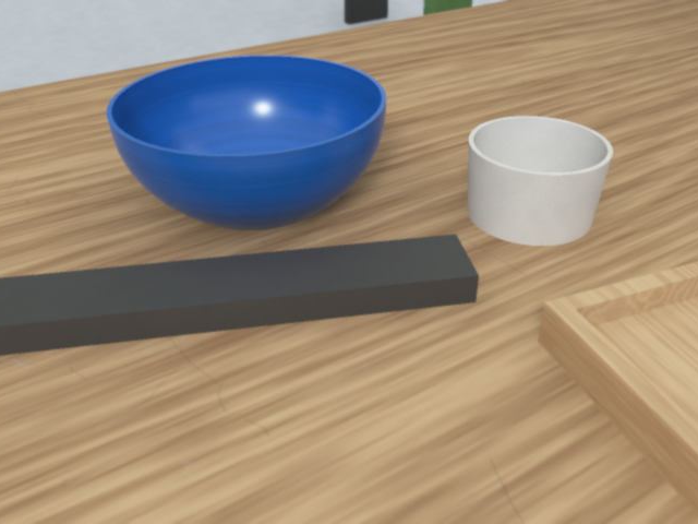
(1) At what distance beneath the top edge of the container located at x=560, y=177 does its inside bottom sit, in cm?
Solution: 2.5 cm.
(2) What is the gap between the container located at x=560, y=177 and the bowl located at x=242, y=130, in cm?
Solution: 3.1 cm.
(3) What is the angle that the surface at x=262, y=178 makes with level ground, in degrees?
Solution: 82 degrees.
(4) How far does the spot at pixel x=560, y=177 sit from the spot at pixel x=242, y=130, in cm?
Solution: 13.9 cm.
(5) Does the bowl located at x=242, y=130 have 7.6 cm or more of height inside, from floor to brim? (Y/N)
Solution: N.
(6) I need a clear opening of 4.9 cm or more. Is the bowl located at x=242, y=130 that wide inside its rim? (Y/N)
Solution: Y.
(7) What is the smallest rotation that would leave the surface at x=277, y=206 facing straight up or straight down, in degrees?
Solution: 61 degrees.
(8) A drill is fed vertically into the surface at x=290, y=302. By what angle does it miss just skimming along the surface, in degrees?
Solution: 0 degrees.
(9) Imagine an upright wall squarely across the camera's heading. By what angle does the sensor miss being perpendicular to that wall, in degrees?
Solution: 56 degrees.
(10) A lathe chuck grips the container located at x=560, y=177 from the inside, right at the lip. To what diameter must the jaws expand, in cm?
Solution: 4.6 cm.
